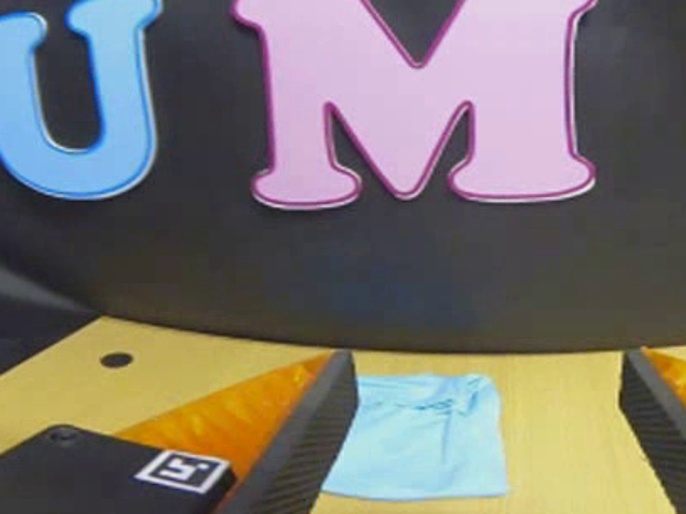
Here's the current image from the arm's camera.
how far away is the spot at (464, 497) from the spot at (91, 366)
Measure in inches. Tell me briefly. The real-world distance between the spot at (91, 366) and the spot at (464, 497) is approximately 25.8 in.
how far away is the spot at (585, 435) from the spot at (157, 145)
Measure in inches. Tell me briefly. The real-world distance between the spot at (157, 145) and the spot at (585, 435) is approximately 27.3 in.
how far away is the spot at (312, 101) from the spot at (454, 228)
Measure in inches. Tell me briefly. The real-world distance between the spot at (454, 228) and the spot at (312, 101) is approximately 10.2 in.
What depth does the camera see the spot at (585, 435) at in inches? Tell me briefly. From the viewpoint of this photo, the spot at (585, 435) is 23.9 in away.
